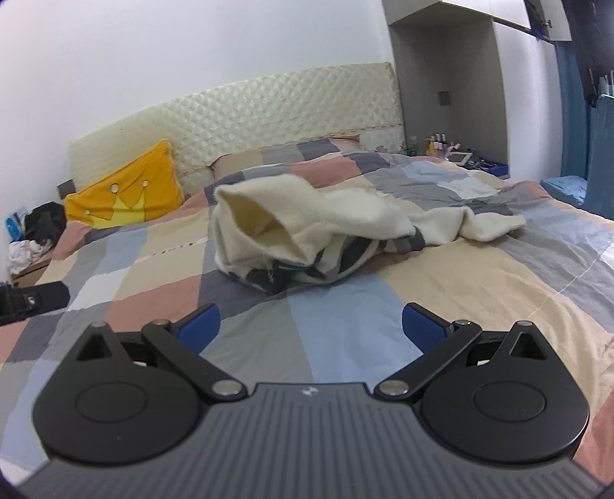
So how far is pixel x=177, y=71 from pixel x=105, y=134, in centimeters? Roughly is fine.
48 centimeters
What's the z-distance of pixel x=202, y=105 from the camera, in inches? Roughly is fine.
46 inches
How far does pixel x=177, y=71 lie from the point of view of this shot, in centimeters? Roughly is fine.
115 centimeters
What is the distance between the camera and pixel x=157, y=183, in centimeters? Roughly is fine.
111 centimeters
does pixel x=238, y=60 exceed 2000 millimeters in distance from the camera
No
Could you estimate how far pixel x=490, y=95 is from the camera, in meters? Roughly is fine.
1.16 meters
